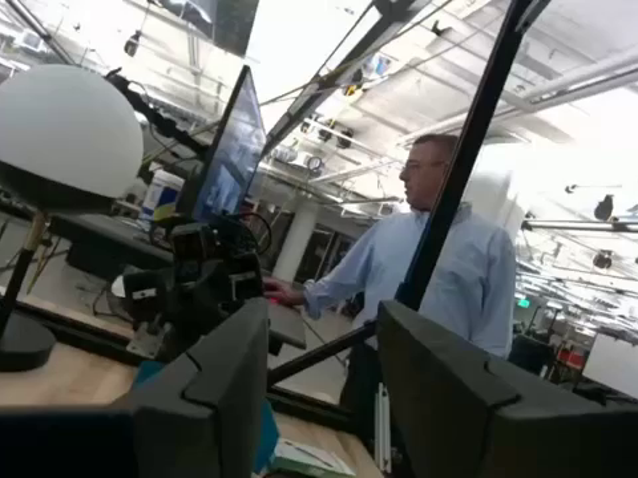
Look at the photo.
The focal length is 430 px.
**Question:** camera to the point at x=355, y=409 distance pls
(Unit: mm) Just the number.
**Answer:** 782

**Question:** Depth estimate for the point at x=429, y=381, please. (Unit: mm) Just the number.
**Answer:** 77

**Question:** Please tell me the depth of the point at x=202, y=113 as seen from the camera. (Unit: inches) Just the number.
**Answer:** 169

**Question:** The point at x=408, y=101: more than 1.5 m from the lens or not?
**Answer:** yes

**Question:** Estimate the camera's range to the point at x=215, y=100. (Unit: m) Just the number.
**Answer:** 4.31

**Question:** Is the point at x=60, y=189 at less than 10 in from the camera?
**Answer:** no

